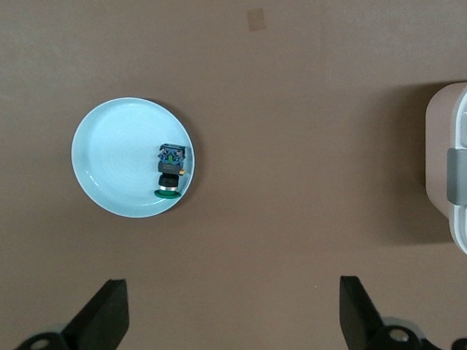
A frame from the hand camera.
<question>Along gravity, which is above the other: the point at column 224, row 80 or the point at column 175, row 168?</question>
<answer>the point at column 175, row 168</answer>
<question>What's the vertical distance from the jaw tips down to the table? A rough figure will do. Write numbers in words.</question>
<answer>thirty-nine centimetres</answer>
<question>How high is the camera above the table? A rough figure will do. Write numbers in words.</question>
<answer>fifty-four centimetres</answer>
